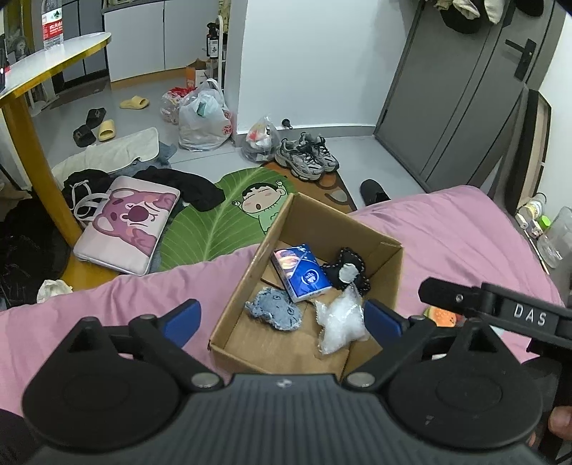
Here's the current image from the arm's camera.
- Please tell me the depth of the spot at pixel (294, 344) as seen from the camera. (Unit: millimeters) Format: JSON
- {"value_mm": 279}
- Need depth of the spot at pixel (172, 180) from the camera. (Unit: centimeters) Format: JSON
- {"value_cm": 91.8}
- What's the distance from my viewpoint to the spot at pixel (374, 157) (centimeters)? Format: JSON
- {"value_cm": 131.9}
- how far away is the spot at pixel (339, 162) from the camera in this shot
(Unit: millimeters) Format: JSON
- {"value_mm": 1233}
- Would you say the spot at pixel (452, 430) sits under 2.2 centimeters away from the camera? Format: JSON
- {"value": false}
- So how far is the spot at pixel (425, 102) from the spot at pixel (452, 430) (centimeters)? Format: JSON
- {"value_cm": 141.4}
